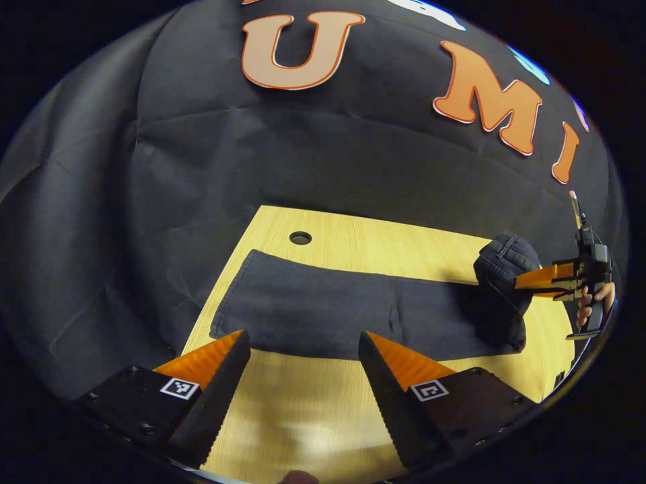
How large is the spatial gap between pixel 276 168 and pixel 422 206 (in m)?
0.439

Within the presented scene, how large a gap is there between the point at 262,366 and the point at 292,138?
552 mm

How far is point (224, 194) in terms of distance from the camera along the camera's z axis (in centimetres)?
58.1

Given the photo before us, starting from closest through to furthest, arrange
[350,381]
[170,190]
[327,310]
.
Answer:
[350,381] < [327,310] < [170,190]

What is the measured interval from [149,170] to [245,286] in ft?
1.610

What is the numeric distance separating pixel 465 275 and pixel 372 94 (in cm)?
55.6

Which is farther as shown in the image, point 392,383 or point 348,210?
point 348,210

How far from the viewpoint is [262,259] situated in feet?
1.477

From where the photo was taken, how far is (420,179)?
523 millimetres

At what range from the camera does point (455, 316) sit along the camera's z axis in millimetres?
361

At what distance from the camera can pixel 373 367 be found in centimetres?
10.8

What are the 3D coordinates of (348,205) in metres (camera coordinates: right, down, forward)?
(0.075, -0.122, 0.619)

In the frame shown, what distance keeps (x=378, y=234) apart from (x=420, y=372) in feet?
1.703

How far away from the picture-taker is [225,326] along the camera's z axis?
0.995 ft

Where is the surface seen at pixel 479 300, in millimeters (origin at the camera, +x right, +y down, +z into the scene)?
(380, 156, 399)

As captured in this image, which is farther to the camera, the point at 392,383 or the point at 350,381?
the point at 350,381

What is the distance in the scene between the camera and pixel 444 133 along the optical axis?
0.405 metres

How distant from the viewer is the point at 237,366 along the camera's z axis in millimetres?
106

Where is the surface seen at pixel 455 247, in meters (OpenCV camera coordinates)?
(0.416, 0.016, 0.581)

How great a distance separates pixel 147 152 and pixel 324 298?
64.2cm

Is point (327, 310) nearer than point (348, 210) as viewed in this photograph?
Yes

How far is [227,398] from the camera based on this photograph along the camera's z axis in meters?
0.075

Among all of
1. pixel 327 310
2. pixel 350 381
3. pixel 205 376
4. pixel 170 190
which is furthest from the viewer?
pixel 170 190
